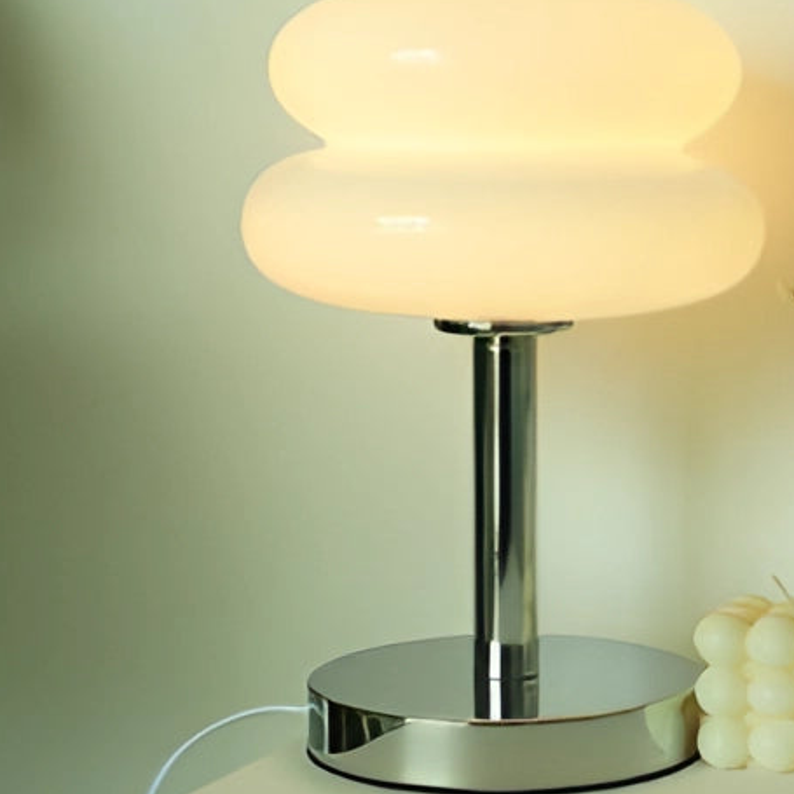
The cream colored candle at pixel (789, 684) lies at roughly 1.035 m from the camera.
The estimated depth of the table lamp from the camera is 1.003 m.
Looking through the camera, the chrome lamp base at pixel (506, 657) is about 1.074 m away.
